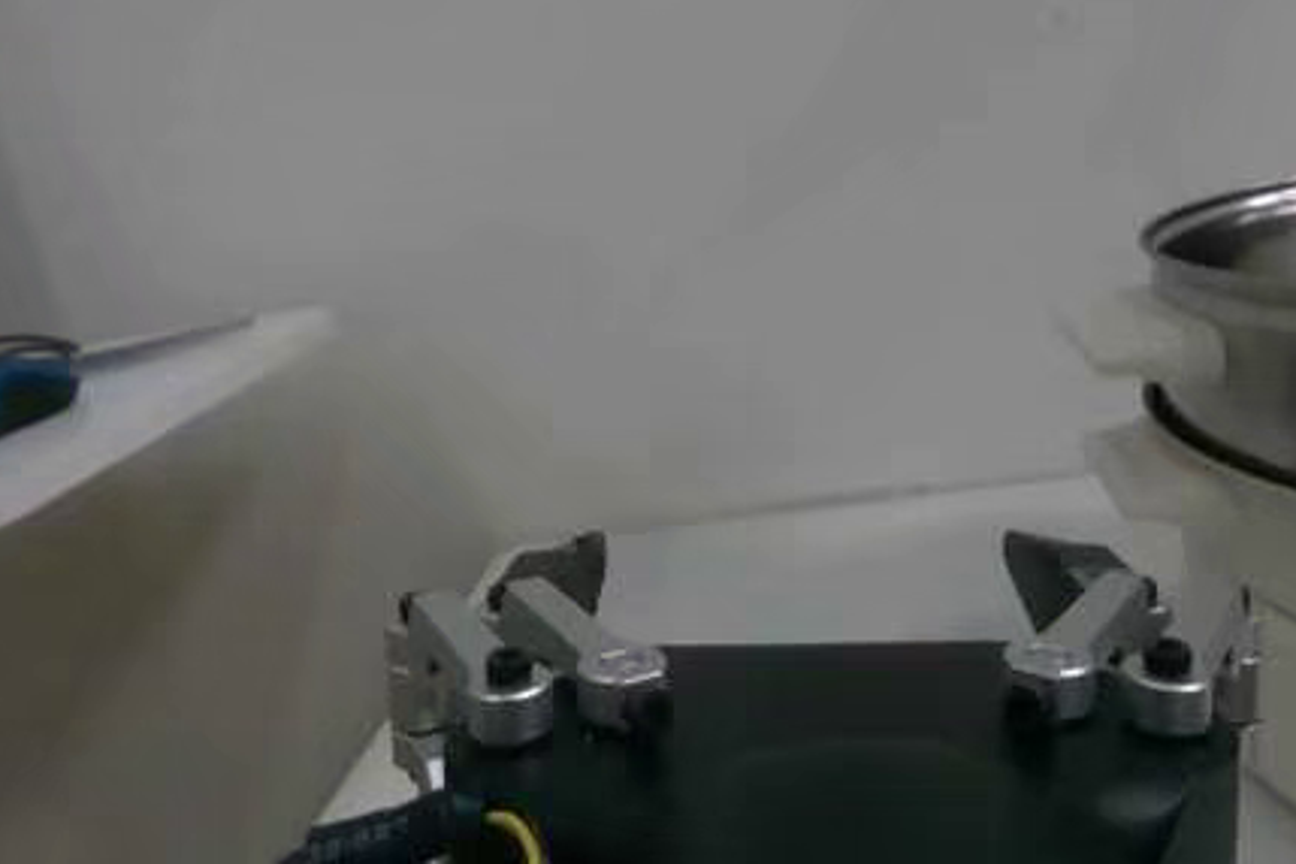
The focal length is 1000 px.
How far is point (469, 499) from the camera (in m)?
0.766
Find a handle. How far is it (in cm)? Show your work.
Pixel: (1140, 336)
Edges: (1067, 335), (1218, 335)
Apparent span = 1218 - 1067 = 151 px
Real span ≈ 5.7 cm
Depth = focal length · real span / apparent span = 1000 · 5.7 / 151 = 37.7 cm
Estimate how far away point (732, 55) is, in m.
0.677
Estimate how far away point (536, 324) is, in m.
0.730
